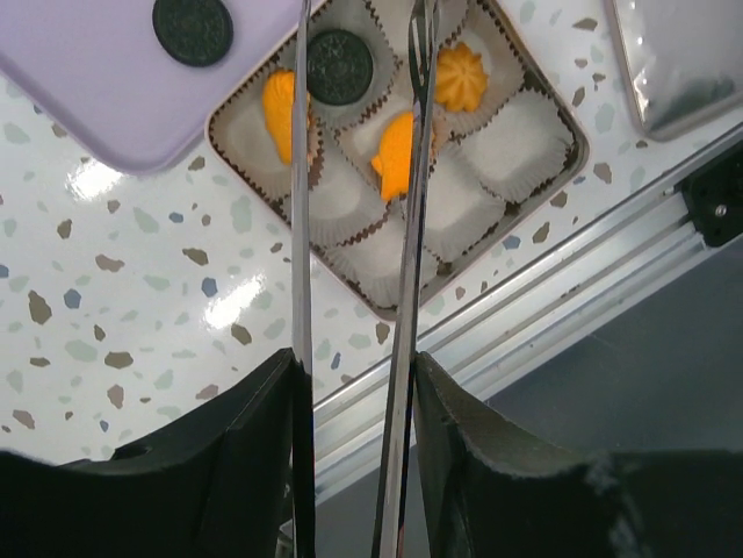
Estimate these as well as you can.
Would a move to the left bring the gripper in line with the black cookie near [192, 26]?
Yes
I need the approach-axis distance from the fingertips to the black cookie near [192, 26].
Still 21.7cm.
